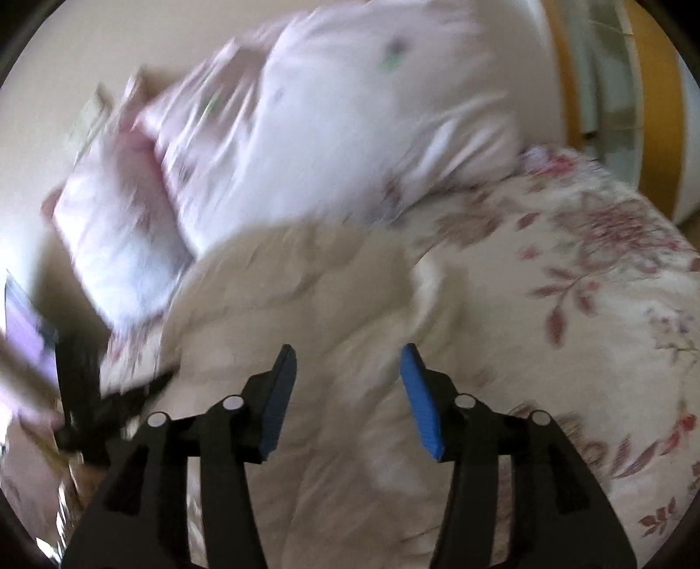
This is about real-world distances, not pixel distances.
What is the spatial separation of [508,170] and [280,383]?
1.237 feet

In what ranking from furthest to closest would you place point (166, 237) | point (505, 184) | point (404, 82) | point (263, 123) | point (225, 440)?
point (166, 237), point (505, 184), point (263, 123), point (404, 82), point (225, 440)

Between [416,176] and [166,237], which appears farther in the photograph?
[166,237]

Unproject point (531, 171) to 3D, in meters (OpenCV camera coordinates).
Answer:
(0.264, -0.166, 0.296)

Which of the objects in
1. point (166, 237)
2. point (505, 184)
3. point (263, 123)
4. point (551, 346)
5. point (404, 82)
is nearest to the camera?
point (551, 346)

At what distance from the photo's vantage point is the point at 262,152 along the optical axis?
27.9cm

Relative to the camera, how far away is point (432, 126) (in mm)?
249

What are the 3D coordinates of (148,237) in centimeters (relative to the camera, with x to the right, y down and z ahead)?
(-33.9, -8.3, 35.5)

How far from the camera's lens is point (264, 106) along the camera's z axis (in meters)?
0.257

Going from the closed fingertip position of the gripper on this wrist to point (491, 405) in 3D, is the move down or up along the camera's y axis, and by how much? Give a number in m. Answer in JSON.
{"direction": "down", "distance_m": 0.047}

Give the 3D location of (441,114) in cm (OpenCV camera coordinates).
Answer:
(10.3, -19.2, 24.1)

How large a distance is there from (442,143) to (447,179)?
5.0 cm

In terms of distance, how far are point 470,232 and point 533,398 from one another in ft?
0.633

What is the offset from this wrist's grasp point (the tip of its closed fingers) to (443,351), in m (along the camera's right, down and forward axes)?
(0.074, 0.014, 0.069)

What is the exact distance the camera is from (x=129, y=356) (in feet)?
1.444

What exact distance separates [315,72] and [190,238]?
0.996 feet

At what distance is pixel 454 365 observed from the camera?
19.1 cm

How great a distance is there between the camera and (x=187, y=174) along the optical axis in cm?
31.3

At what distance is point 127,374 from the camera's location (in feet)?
1.306

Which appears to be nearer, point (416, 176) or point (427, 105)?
point (427, 105)

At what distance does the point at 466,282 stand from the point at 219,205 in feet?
1.030

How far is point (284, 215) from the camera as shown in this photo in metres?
0.314

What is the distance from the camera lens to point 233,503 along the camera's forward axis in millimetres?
40

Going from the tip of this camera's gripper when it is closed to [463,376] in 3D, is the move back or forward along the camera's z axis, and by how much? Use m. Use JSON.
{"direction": "forward", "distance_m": 0.053}

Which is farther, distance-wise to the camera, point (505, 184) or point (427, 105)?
point (505, 184)

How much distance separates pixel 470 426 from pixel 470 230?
0.258 meters

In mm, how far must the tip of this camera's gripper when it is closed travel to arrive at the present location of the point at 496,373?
120
